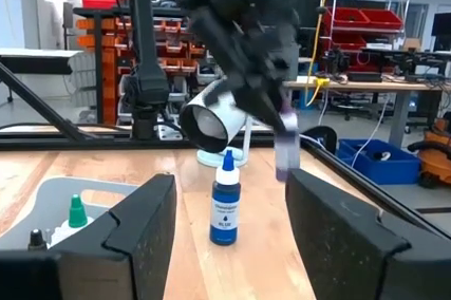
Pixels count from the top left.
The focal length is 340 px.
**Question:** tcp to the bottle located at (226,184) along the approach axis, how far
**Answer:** 24.0 centimeters

